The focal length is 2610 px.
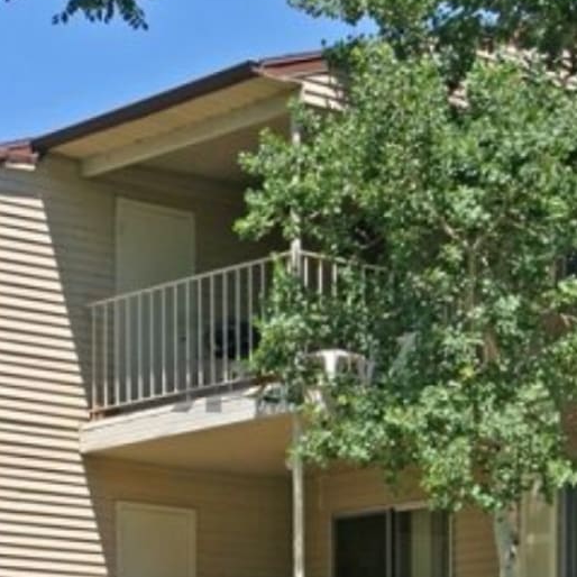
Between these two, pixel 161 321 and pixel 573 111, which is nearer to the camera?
pixel 573 111

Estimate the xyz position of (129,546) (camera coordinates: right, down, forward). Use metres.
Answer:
(-1.43, 2.33, 23.52)

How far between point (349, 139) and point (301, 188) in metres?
0.59

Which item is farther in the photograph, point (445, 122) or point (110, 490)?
point (110, 490)

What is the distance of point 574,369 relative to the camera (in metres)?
17.6

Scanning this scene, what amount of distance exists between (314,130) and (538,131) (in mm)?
2240

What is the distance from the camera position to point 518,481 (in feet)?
57.6

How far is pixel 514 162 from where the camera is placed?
17.6 metres

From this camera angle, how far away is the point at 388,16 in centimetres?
1856

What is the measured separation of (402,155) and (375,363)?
5.49ft

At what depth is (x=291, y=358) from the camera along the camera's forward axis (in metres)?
19.0

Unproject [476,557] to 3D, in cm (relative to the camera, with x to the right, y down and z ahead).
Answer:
(160, 229, 2230)

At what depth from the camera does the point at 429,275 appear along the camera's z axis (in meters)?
18.0

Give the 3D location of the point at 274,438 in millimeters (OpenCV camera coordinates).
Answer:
(-120, 1287, 22425)

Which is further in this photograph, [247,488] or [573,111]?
[247,488]

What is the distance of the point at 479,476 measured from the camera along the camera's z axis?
60.5 feet

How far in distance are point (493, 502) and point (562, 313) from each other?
4.68 feet

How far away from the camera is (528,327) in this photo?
17.7m

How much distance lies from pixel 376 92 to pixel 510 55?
128cm

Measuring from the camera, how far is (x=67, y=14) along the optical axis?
8.98 metres

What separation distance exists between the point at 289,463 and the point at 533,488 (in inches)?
85.4
